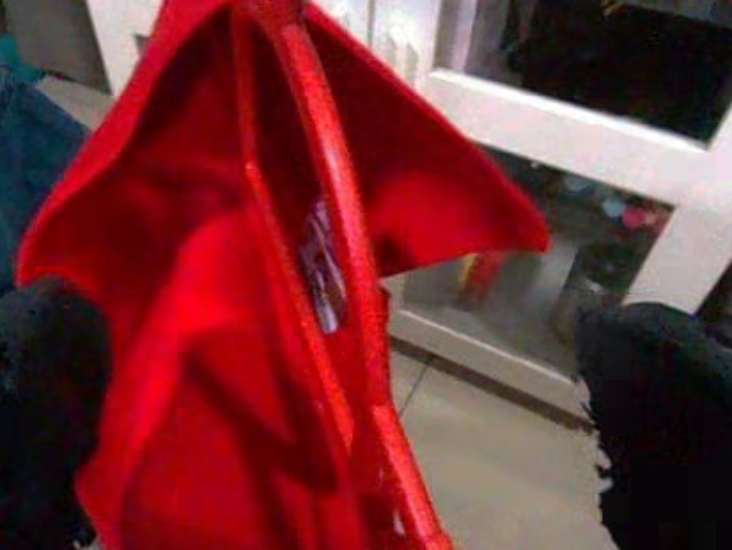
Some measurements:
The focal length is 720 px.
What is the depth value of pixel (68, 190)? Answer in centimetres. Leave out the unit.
15.4
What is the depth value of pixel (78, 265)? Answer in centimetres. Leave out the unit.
16.0
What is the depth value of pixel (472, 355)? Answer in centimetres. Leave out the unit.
100.4
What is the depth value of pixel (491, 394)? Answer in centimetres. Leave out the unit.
106.5
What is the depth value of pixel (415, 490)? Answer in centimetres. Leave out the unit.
10.2
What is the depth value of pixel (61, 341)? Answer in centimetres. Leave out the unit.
8.2
